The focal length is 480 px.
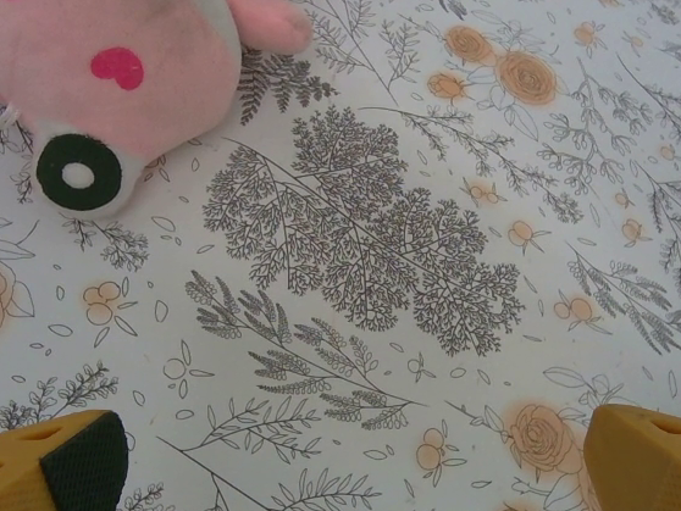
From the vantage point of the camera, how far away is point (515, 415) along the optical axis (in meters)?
0.209

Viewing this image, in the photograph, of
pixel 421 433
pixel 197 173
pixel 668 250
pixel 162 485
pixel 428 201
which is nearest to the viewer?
pixel 162 485

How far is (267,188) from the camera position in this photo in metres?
0.224

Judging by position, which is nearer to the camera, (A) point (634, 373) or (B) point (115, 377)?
(B) point (115, 377)

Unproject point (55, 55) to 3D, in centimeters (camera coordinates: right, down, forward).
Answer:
(-9.0, -6.3, 15.0)

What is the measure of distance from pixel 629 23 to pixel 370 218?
0.832 feet

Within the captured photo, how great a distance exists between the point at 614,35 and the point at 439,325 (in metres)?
0.249

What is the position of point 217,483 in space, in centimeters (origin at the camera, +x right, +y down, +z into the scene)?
(-4.5, 8.4, 17.7)

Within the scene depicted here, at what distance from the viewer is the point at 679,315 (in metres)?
0.246

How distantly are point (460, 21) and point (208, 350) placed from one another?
24.3cm

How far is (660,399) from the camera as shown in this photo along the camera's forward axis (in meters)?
0.226

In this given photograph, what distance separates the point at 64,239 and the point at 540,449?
219 mm

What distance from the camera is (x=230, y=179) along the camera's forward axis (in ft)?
0.727

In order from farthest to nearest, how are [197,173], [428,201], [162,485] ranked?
[428,201] → [197,173] → [162,485]

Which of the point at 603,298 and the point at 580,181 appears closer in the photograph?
the point at 603,298

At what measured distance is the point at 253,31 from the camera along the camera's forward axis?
21.4cm

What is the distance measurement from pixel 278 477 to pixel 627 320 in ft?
0.606

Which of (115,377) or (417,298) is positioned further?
(417,298)

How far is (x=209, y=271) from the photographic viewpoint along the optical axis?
204 mm

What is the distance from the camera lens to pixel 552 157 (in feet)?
0.877

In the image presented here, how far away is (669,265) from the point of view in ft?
0.844

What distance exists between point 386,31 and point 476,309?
16.7cm

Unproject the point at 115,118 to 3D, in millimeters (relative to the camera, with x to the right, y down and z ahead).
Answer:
(-80, -48, 169)
